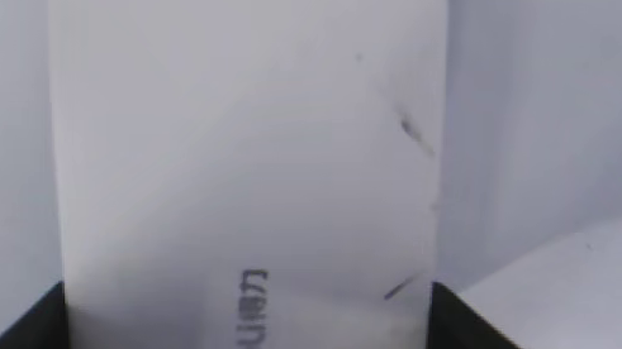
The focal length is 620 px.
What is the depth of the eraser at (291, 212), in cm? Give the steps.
Real span: about 5.9 cm
Endpoints: (58, 212), (435, 212)
Apparent span = 435 - 58 = 377 px
Depth = focal length * real span / apparent span = 620 * 5.9 / 377 = 9.7 cm
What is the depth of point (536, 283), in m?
0.134
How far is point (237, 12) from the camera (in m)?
0.090
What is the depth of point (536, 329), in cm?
13.7
